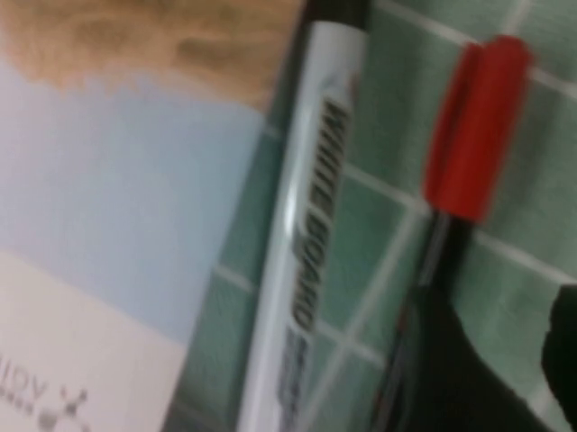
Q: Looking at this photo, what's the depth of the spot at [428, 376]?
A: I'd estimate 7.9 cm.
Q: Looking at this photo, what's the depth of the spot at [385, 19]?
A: I'd estimate 13.8 cm.
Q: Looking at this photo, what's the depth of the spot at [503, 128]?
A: I'd estimate 12.8 cm.
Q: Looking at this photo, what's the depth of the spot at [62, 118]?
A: I'd estimate 15.1 cm.
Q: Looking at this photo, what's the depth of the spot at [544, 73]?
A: I'd estimate 13.3 cm.
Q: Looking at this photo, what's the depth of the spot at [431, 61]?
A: I'd estimate 13.7 cm.
